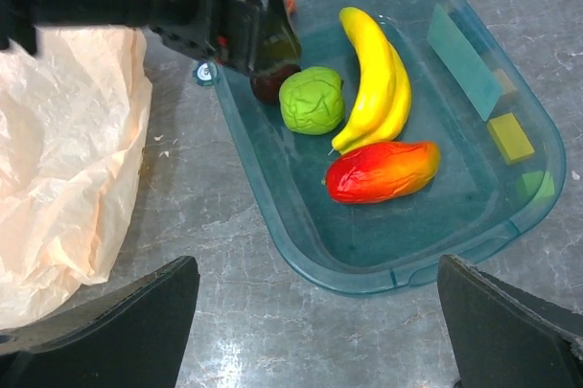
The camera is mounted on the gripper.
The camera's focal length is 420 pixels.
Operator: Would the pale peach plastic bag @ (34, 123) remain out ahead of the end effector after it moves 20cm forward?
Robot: yep
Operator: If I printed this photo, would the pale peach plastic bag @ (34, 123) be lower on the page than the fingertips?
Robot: nope
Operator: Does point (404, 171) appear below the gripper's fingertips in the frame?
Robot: nope
